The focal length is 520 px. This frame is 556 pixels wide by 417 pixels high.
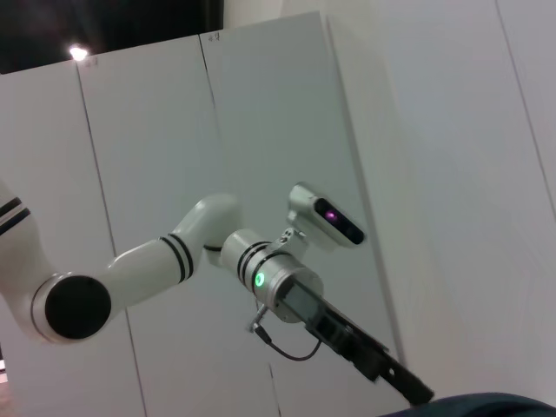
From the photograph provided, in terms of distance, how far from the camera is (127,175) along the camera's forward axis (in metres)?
1.484

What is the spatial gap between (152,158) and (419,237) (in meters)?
0.777

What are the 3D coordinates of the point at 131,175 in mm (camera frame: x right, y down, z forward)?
(-429, -98, 1485)

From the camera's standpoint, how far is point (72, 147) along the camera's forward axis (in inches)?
58.34

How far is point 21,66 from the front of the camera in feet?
15.083

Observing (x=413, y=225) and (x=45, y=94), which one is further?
(x=45, y=94)

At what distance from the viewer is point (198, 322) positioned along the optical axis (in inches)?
58.46

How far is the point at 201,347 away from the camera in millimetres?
1488

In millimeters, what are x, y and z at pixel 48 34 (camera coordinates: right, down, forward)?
(-1960, -1468, 4414)

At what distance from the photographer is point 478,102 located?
80.0 cm

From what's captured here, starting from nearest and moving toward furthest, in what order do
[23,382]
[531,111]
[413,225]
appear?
[531,111] < [413,225] < [23,382]

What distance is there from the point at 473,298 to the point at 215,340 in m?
0.793

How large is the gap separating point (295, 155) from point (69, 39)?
377.5 centimetres

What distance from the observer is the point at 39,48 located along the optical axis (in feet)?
14.769

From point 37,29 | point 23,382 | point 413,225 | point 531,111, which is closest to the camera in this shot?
point 531,111

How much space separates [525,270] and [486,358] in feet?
0.787

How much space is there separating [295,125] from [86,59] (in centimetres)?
61.8

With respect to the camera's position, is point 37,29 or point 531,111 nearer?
point 531,111

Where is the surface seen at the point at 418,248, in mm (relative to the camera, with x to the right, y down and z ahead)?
(296, 84, 1162)

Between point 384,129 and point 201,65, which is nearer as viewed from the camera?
point 384,129

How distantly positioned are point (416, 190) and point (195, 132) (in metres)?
0.685

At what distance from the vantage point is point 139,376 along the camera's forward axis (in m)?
1.466

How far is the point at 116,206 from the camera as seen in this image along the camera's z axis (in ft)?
4.855
